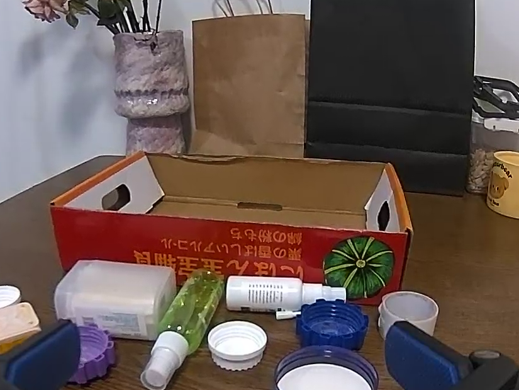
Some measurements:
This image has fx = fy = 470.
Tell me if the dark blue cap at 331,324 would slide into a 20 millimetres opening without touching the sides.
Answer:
No
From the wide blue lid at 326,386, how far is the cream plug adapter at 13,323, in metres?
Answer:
Roughly 0.226 metres in a straight line.
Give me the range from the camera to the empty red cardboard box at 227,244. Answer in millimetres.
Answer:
The camera is 395 millimetres from the empty red cardboard box at 227,244.
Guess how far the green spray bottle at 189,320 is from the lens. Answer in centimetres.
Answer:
About 33.6 centimetres.
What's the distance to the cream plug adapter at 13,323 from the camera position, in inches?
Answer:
12.1 inches.
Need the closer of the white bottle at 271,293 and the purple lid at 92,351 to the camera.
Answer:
The purple lid, it seems.
